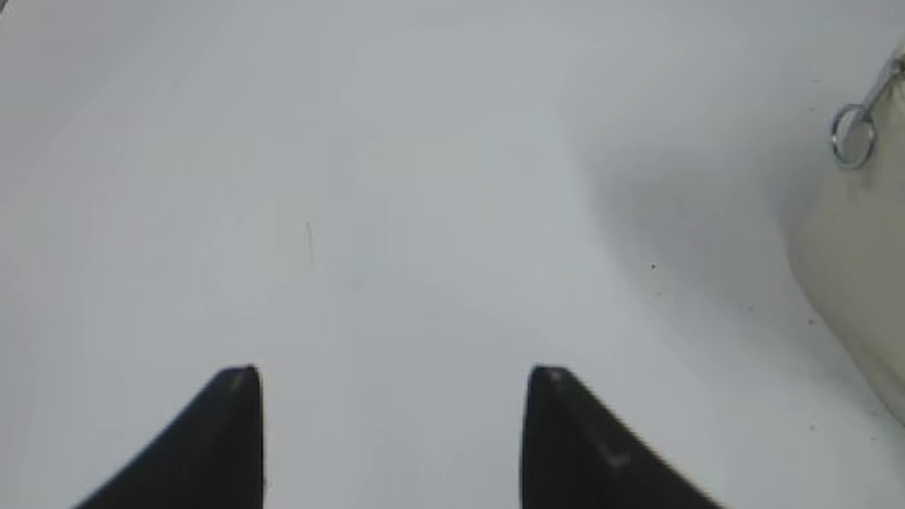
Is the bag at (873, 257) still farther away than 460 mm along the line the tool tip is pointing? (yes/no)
no

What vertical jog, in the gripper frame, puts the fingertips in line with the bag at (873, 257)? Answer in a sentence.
The gripper should go 89 mm down.

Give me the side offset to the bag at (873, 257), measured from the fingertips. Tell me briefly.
Best guess: 220 mm to the right.

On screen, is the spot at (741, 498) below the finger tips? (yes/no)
Yes.

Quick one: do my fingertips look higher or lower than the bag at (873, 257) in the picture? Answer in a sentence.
The fingertips are lower in the picture.

